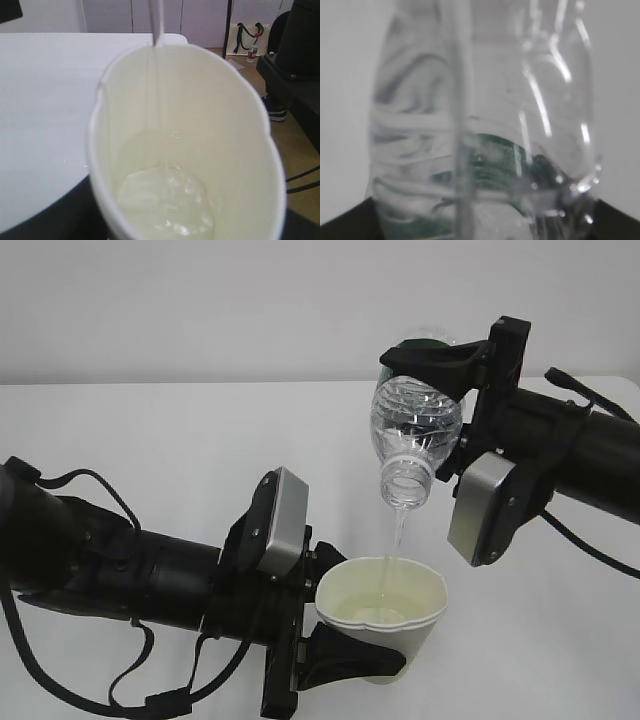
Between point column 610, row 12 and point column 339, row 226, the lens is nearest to point column 339, row 226.
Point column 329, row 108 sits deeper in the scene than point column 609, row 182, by 6.1 cm.
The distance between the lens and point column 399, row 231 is 7.6 cm.
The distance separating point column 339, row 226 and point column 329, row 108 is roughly 38.1 cm.
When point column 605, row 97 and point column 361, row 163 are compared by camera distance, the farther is point column 361, row 163.
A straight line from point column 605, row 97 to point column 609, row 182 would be 11.3 cm long.
